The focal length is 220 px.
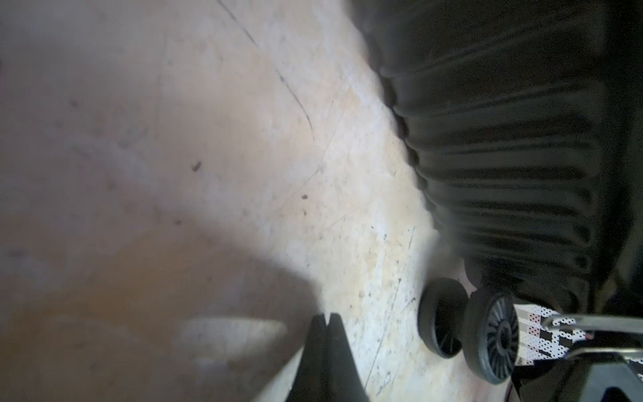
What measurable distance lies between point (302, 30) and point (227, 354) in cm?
11.0

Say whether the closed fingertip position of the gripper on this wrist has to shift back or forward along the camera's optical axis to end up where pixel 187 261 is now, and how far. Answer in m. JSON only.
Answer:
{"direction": "back", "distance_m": 0.031}

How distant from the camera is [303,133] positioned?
8.9 centimetres

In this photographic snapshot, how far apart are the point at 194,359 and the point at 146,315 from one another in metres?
0.019

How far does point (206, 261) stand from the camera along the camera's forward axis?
67 millimetres

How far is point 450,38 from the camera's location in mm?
83

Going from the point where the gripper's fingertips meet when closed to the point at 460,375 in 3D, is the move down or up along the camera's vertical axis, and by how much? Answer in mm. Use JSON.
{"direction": "down", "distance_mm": 116}

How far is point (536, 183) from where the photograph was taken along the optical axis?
9.6cm

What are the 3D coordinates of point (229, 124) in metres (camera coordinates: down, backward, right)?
(-0.022, -0.071, -0.029)

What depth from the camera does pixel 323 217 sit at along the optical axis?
0.319 feet

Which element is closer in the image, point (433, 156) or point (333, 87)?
point (333, 87)

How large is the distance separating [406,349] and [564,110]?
14.6 cm

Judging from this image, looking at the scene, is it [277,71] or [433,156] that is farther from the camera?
[433,156]

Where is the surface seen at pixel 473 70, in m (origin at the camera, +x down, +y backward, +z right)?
(-0.045, -0.085, 0.057)

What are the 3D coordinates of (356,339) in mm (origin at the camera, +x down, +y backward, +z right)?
(68, -116, 17)

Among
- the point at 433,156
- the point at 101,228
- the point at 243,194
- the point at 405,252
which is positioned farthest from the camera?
the point at 405,252

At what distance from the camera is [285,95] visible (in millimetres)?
82

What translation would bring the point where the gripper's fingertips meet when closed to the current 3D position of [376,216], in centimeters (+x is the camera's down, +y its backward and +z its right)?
(-4.1, -2.6, 2.9)

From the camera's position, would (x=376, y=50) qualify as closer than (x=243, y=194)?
No

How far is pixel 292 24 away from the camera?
83 mm

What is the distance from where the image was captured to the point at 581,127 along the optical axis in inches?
2.99

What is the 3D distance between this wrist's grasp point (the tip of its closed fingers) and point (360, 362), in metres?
0.044

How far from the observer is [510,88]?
81mm

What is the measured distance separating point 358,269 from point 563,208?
0.095m

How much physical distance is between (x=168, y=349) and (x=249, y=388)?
0.033 meters

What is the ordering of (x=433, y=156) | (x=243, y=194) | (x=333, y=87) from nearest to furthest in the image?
1. (x=243, y=194)
2. (x=333, y=87)
3. (x=433, y=156)

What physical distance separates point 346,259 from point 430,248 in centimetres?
8.9
